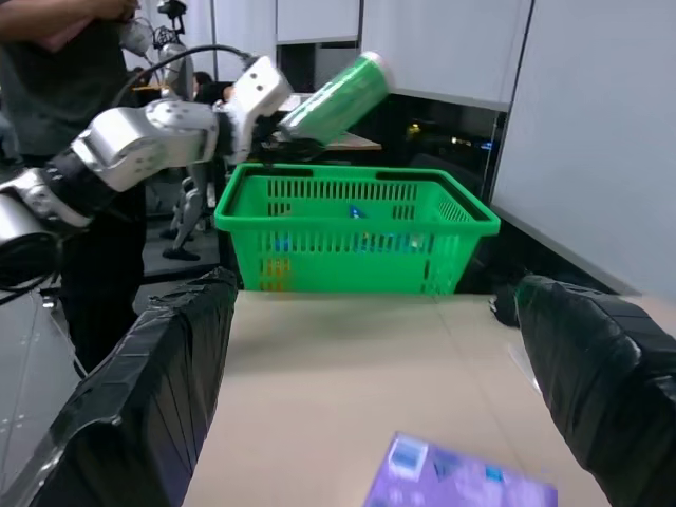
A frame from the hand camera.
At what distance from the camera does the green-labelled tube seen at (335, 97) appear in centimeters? 42.9 centimeters
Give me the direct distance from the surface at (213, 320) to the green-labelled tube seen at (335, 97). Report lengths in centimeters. 38.6 centimeters
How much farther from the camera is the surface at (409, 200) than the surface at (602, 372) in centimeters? 76.0 centimeters
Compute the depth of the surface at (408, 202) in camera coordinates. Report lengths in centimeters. 83.0 centimeters
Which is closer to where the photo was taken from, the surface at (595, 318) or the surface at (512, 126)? The surface at (595, 318)
